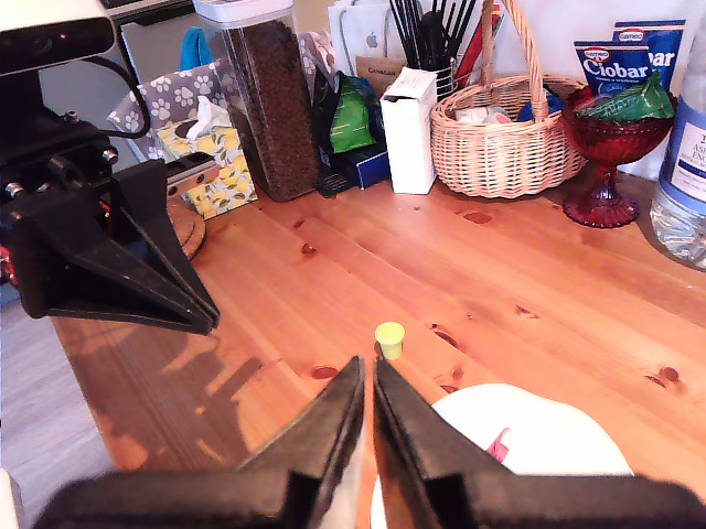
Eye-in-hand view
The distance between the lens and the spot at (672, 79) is 57.8cm.
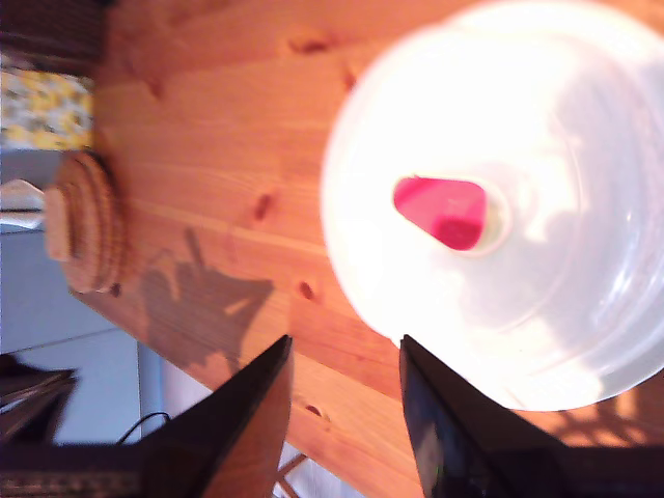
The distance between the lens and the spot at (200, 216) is 48.0cm.
